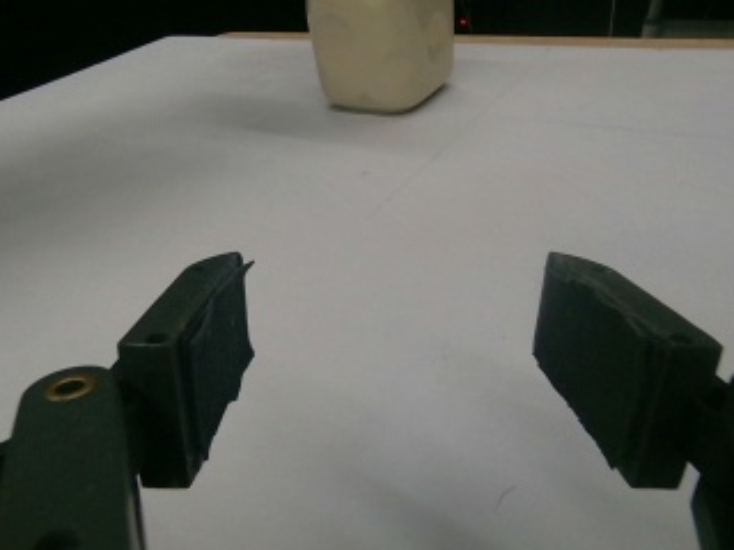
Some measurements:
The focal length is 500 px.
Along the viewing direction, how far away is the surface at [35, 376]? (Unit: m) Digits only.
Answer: 0.186
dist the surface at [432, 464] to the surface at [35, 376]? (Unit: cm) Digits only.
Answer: 15.3
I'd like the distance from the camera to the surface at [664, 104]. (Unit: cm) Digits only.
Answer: 30.2
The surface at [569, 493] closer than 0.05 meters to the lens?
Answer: No.
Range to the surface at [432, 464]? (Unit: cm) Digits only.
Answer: 14.1
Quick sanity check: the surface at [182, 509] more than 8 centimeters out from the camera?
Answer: Yes.
